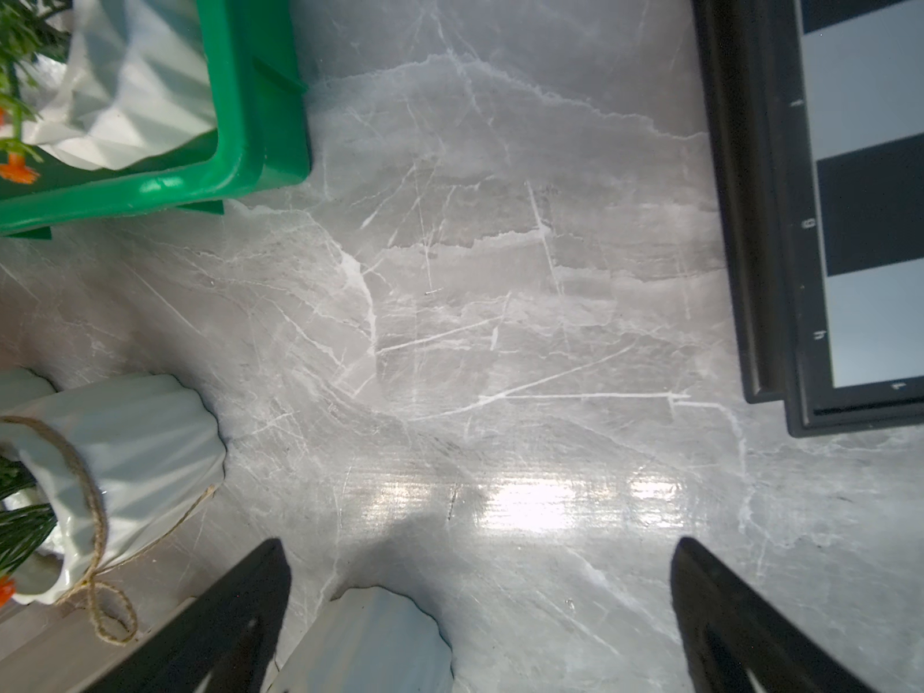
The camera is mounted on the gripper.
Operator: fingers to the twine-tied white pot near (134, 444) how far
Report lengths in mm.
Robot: 203 mm
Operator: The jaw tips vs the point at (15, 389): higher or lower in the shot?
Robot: lower
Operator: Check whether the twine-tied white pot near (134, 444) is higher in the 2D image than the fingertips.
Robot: yes
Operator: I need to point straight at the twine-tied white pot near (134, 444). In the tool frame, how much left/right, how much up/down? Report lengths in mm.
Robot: left: 176 mm; down: 45 mm
